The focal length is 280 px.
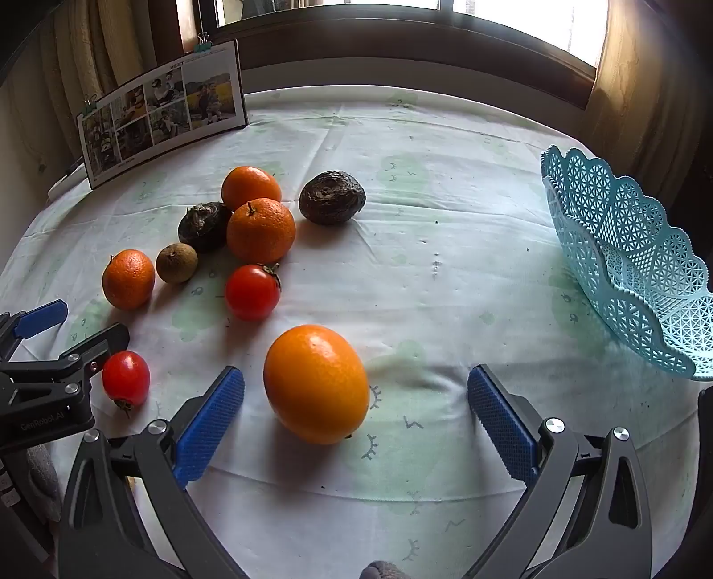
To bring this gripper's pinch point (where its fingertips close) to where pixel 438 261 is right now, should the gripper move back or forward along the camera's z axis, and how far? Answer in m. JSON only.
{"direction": "forward", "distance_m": 0.023}

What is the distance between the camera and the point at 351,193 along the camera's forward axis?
16.1cm

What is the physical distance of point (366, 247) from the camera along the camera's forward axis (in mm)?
160

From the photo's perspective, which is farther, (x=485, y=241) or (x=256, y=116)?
(x=256, y=116)

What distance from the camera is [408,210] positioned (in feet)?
0.593

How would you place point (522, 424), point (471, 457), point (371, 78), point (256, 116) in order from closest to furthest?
point (522, 424), point (471, 457), point (256, 116), point (371, 78)

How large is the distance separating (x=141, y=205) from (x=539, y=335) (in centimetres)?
35.0

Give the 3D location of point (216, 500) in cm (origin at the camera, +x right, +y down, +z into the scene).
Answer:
(-5.8, 8.8, 8.0)

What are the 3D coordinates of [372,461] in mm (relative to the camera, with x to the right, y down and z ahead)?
(8, 67, 93)

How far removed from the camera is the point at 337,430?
0.081 m

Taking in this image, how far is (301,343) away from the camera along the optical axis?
3.51 inches

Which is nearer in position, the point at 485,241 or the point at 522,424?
the point at 522,424

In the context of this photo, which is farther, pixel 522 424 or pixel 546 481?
pixel 522 424

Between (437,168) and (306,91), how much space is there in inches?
11.03

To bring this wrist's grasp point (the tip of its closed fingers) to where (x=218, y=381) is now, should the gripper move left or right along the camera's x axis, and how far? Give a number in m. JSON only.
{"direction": "left", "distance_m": 0.053}

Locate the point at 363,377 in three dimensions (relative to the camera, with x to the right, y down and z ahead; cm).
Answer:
(0.3, 2.9, 9.1)

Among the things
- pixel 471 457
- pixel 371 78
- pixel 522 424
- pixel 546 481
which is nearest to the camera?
pixel 546 481

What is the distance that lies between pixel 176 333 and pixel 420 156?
0.806 feet

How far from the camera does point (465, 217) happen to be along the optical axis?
17.7 cm

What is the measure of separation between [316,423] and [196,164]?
0.985 feet

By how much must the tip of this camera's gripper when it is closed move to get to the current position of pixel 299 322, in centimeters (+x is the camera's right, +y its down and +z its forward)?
(-2.8, -2.2, 0.2)

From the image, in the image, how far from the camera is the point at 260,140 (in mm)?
268

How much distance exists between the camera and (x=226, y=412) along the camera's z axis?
0.091 m

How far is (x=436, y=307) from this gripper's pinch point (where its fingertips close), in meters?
0.050

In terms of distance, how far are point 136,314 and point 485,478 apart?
0.684 feet

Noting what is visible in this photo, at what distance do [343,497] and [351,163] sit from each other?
238 mm

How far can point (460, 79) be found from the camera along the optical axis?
0.496m
